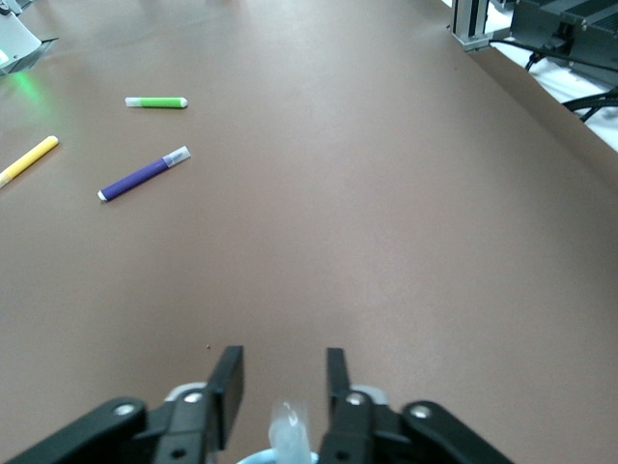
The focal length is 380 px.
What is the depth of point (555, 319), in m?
0.282
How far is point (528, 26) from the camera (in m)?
0.483
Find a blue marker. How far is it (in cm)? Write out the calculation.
Location: (170, 159)
Edge pixels: (100, 197), (188, 150)
Apparent span = √((188 - 100)² + (197 - 150)²) = 100 px
Real span ≈ 13.1 cm
Depth = focal length · real span / apparent span = 380 · 13.1 / 100 = 49.8 cm
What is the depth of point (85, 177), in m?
0.549
